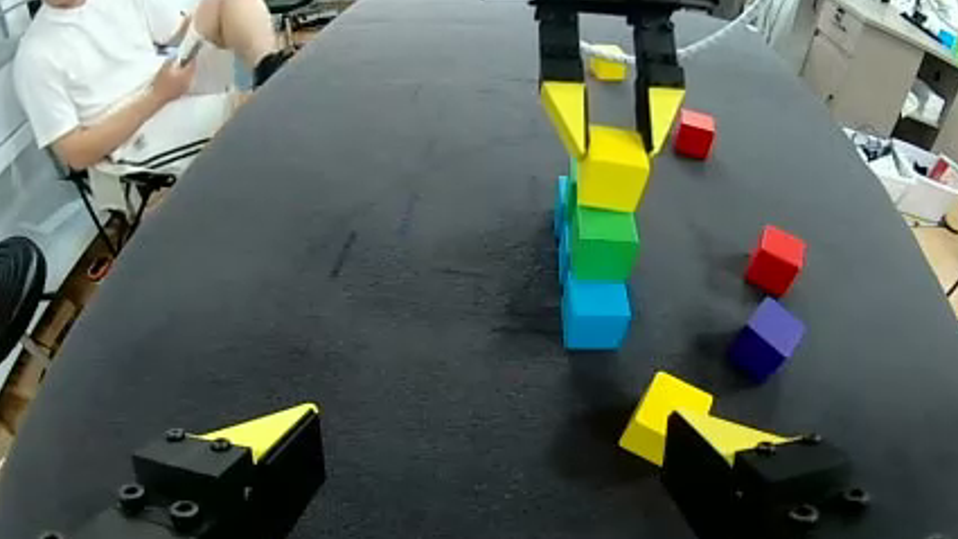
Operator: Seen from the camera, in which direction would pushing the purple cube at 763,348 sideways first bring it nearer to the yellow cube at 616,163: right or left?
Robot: Left.
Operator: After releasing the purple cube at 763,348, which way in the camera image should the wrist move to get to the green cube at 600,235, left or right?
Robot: Left.
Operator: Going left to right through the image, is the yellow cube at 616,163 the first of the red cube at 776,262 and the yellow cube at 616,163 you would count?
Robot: Yes.
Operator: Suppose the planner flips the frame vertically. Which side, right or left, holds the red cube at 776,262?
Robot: Right.
